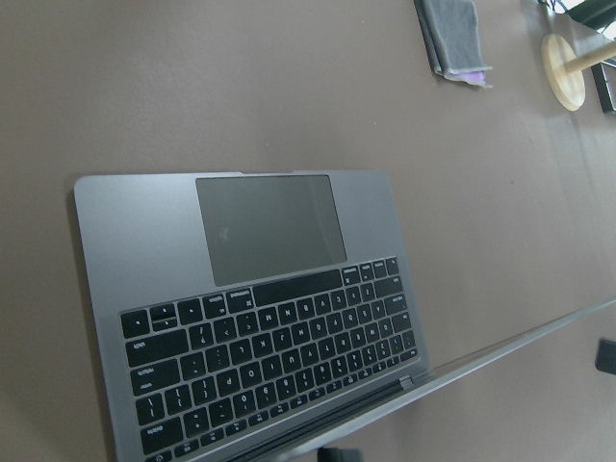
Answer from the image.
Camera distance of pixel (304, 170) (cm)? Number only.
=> 41.5
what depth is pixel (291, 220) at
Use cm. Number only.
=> 39.3
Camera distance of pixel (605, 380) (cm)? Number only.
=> 71.9
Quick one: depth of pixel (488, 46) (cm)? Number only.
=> 69.5
